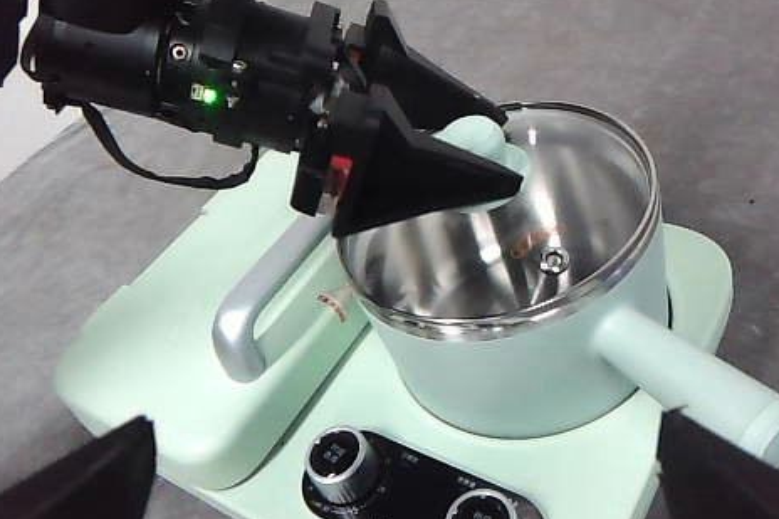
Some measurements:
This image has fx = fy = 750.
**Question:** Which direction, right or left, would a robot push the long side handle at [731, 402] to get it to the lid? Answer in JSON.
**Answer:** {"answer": "left"}

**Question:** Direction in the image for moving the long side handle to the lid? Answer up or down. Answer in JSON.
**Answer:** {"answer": "up"}

